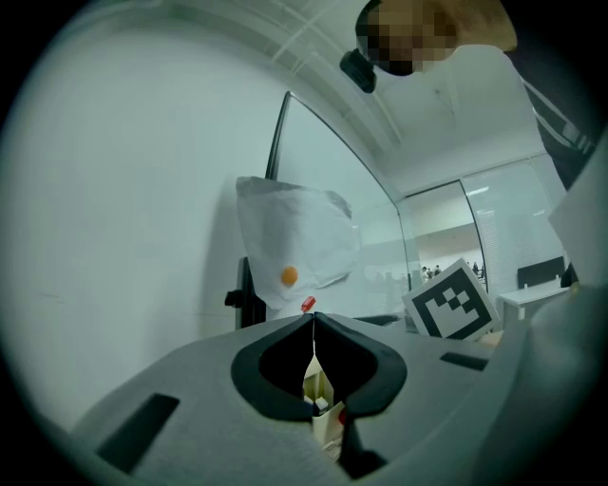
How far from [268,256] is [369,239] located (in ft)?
1.40

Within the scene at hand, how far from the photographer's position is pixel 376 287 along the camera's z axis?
50.4cm

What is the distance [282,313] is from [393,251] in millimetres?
800

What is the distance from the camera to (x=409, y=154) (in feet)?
6.38

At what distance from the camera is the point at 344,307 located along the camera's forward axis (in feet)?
1.10

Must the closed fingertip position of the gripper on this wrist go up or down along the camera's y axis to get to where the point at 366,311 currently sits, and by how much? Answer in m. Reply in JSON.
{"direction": "down", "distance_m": 0.167}

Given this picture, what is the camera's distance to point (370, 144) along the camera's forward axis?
2292 mm

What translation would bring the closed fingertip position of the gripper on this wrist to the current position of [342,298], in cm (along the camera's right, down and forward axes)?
(8.1, 8.4, 22.6)

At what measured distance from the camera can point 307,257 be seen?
277 millimetres

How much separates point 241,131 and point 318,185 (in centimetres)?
61.7

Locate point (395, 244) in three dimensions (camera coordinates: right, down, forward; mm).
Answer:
(584, 9, 850)

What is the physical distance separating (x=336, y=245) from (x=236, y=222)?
0.39 m

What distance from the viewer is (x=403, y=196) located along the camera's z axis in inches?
78.12

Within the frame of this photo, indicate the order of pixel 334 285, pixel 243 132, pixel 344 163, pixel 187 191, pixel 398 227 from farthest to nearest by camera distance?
pixel 398 227
pixel 243 132
pixel 344 163
pixel 187 191
pixel 334 285

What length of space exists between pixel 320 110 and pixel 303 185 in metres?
1.85

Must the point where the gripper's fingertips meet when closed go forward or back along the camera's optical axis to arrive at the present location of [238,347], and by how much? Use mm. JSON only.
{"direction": "back", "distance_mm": 52}

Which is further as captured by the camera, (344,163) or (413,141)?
(413,141)

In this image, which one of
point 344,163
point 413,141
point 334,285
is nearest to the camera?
point 334,285

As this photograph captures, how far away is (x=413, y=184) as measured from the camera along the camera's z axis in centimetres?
189.1

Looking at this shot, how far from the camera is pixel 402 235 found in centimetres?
109.0

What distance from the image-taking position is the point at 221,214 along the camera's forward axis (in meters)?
0.48

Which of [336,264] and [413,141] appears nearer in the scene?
[336,264]

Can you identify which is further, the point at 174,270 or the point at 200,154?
the point at 200,154

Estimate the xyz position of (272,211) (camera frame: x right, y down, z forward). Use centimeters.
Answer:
(-5.8, -5.4, 23.5)

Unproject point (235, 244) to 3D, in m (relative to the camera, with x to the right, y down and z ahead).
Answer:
(-0.262, 0.005, 0.496)

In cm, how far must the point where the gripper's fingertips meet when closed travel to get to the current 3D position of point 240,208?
17.1

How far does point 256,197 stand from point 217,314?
41.7 cm
